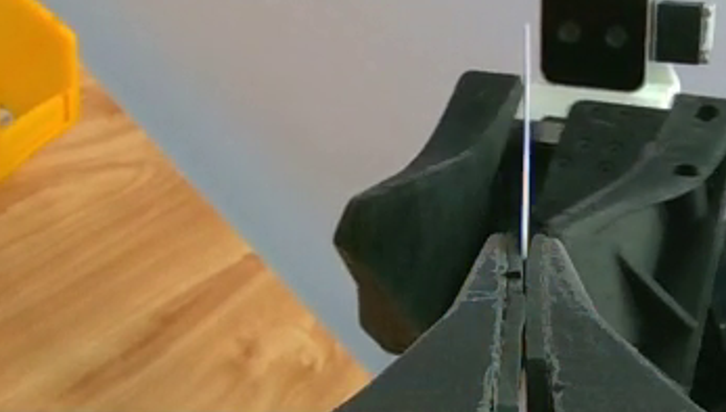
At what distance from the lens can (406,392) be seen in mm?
85

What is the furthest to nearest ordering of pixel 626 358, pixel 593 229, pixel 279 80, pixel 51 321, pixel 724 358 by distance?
pixel 279 80, pixel 51 321, pixel 724 358, pixel 593 229, pixel 626 358

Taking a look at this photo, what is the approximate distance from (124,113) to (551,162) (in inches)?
22.65

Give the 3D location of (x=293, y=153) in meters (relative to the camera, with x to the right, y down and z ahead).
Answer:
(-0.058, -0.047, 0.830)

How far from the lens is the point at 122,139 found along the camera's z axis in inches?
30.47

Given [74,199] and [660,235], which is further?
[74,199]

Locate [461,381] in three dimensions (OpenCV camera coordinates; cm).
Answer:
(1.0, 1.7, 8.7)

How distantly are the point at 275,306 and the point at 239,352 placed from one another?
0.08 m

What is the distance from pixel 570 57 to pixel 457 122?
65 millimetres

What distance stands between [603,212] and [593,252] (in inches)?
0.72

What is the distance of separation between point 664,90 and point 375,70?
482 mm

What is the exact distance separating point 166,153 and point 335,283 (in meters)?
0.19

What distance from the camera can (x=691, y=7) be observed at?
0.31 metres

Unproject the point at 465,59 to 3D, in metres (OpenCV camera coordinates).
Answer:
(0.088, -0.124, 0.760)

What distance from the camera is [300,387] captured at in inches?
28.45

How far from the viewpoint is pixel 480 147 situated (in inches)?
11.05

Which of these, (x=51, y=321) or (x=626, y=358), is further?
(x=51, y=321)

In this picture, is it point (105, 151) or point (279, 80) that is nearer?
point (105, 151)

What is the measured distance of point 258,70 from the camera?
32.26 inches

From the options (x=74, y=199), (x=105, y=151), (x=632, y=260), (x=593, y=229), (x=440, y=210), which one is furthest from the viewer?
(x=105, y=151)

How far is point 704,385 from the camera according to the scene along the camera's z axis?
13.84 inches

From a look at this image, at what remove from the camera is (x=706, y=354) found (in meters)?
0.34

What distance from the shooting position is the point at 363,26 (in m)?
0.78
